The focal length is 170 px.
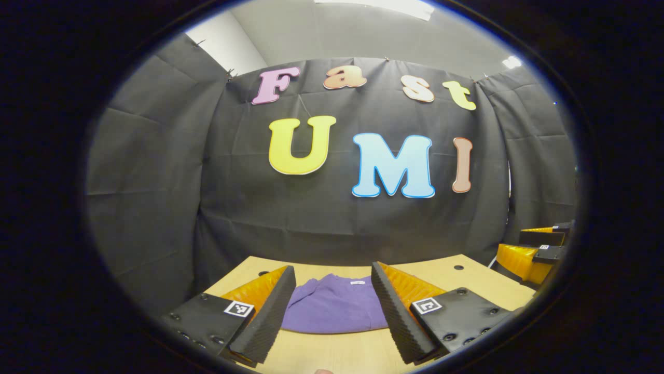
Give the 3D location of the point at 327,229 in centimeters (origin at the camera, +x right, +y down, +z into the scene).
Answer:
(-2.0, 19.5, 72.5)

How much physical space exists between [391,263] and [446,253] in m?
0.325

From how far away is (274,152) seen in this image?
748 mm

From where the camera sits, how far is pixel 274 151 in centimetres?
74.8

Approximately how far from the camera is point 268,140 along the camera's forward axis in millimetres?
757

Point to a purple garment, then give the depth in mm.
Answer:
(335,312), 348 mm

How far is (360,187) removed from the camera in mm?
701

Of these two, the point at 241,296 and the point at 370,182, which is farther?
the point at 370,182

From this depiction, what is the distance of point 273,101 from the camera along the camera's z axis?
77.0 centimetres

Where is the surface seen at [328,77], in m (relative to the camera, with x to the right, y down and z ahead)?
(-0.017, -0.746, 0.743)

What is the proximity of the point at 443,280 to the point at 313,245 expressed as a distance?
0.613 m

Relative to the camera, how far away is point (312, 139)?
0.746 metres

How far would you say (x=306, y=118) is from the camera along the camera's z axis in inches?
29.57

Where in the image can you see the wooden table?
(466, 280)

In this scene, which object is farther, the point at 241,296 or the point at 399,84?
the point at 399,84

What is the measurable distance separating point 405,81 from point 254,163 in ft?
3.163

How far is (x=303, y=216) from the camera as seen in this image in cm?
73.4

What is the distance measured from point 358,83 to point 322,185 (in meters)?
0.670
